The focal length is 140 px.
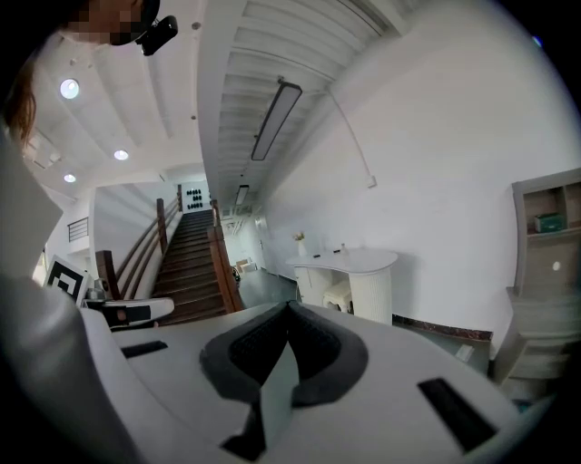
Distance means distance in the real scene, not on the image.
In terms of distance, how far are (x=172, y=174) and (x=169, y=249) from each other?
3.751m

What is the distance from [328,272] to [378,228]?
633 mm

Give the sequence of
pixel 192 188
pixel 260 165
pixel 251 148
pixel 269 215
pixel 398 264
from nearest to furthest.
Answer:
pixel 398 264 → pixel 251 148 → pixel 260 165 → pixel 269 215 → pixel 192 188

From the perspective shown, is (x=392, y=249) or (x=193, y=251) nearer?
(x=392, y=249)

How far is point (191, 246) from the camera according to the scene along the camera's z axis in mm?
2703

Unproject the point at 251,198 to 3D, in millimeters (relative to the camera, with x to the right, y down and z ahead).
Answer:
(-1204, -1061, 4072)

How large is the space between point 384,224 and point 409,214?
22.8 cm

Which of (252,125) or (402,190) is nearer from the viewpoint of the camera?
(402,190)

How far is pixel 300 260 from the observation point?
139.4cm

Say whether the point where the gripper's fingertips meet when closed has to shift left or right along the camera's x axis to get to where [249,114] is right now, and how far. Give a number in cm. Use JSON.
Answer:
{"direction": "left", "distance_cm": 49.4}

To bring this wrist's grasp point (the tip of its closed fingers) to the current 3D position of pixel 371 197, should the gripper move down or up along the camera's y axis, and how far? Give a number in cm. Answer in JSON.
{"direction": "up", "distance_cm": 36.8}

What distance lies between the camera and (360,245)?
1261mm

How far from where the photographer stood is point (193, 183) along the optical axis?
16.186 ft

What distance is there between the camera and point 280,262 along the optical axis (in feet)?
10.703

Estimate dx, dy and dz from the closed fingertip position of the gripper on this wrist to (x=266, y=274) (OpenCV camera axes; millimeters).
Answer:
(-780, 1264, 4156)

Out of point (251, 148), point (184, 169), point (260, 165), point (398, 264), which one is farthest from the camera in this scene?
point (184, 169)

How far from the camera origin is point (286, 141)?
199.8 cm

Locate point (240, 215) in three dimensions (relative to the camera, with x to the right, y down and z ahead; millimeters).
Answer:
(-1836, -652, 4756)

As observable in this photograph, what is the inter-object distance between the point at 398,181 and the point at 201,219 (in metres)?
4.654

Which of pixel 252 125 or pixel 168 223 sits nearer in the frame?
pixel 252 125

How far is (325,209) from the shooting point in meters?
1.620

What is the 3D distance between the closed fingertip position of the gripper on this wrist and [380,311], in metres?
0.966

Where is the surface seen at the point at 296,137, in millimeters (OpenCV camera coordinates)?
(81, -1429, 1792)

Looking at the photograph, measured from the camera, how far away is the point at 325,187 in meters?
1.542

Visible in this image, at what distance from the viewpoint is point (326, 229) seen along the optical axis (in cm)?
167.6

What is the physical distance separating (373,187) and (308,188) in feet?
3.099

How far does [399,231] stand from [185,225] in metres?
4.740
